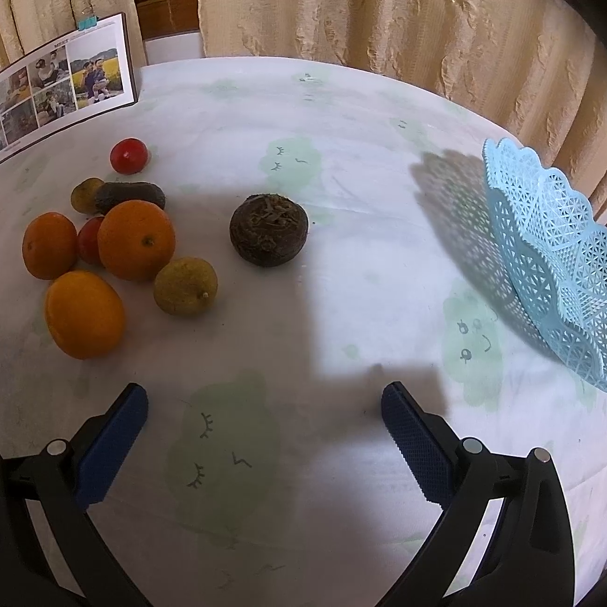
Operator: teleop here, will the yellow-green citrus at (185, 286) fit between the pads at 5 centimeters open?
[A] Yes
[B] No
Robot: [A]
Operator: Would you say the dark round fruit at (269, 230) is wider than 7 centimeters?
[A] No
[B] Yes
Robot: [A]
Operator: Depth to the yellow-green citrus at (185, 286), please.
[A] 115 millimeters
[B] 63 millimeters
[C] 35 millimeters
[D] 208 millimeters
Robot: [A]
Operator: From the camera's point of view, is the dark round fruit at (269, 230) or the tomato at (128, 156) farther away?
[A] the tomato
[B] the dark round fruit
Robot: [A]
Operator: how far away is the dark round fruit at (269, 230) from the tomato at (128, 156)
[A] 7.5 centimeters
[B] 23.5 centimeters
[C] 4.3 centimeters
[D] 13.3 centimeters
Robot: [D]
